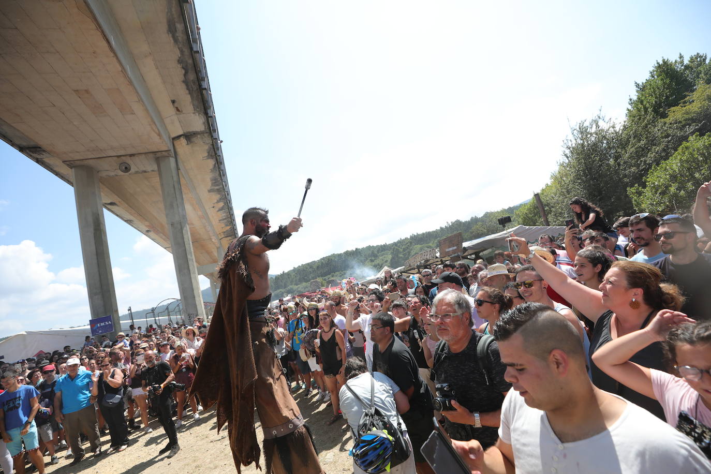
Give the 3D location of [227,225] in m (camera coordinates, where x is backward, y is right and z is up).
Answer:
(-30.89, -11.31, 1.03)

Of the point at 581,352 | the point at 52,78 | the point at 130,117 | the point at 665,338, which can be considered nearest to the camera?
the point at 581,352

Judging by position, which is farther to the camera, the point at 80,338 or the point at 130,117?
the point at 80,338

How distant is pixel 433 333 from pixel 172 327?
17901 millimetres

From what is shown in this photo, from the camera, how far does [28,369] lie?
12.1 m

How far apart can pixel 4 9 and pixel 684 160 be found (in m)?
26.2

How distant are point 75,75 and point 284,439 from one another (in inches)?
504

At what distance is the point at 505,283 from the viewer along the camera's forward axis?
469 centimetres

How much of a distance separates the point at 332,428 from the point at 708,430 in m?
5.73

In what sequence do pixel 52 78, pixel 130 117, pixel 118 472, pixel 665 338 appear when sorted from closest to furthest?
pixel 665 338 → pixel 118 472 → pixel 52 78 → pixel 130 117

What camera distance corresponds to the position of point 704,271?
291cm

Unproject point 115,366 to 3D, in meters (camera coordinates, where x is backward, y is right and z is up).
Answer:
(-8.89, -6.10, -3.28)

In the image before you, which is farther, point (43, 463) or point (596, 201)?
point (596, 201)

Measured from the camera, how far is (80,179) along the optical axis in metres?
15.4

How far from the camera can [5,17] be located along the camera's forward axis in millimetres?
8266

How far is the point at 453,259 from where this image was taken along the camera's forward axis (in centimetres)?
1402

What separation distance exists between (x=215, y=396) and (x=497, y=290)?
8.92 ft

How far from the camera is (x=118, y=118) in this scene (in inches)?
510

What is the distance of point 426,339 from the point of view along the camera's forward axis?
13.7ft

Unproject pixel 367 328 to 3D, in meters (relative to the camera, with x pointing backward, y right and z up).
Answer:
(-4.76, 0.16, -1.25)

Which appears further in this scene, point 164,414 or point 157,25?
point 157,25

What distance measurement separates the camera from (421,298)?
25.0ft

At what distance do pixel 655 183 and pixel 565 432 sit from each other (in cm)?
2307
